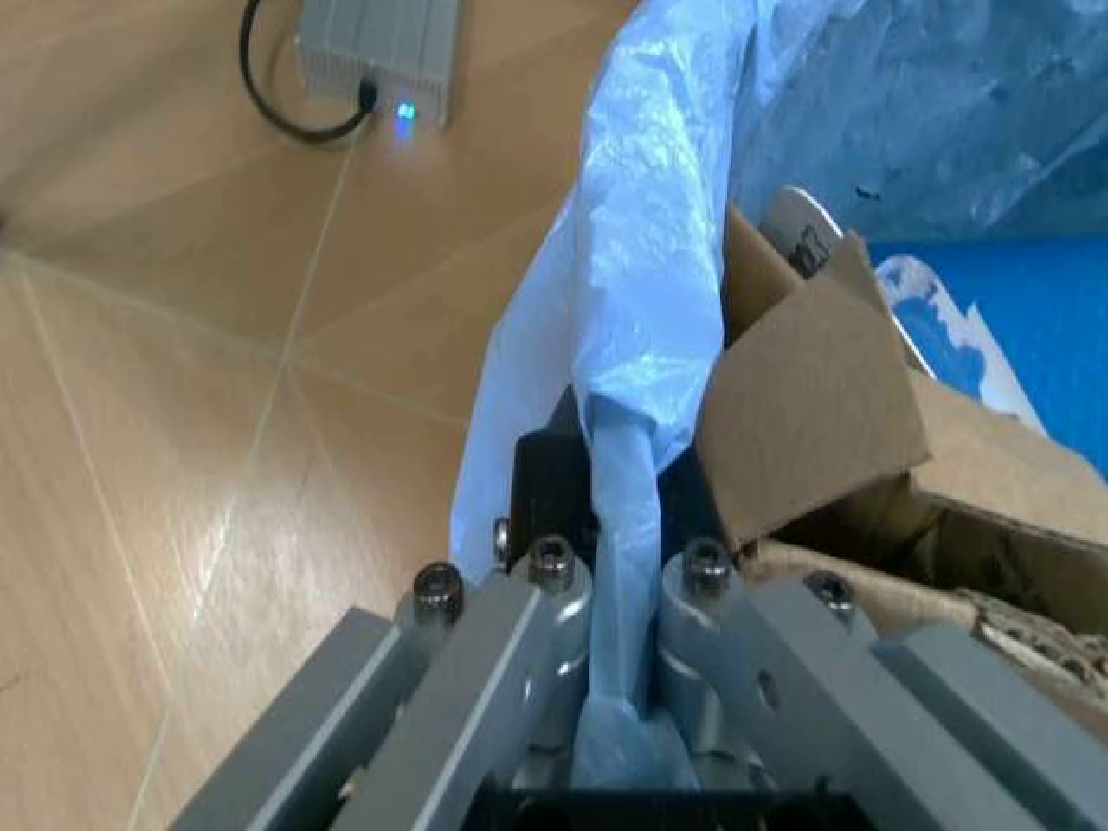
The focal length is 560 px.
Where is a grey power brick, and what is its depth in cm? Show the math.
Location: (393, 44)
Edges: (298, 46), (452, 63)
Apparent span = sqrt((452 - 298)^2 + (63 - 46)^2) = 155 px
Actual span: about 13.3 cm
Depth = focal length * actual span / apparent span = 560 * 13.3 / 155 = 48.1 cm
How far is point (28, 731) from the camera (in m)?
0.36
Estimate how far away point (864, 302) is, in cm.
10.7
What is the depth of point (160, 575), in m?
0.40
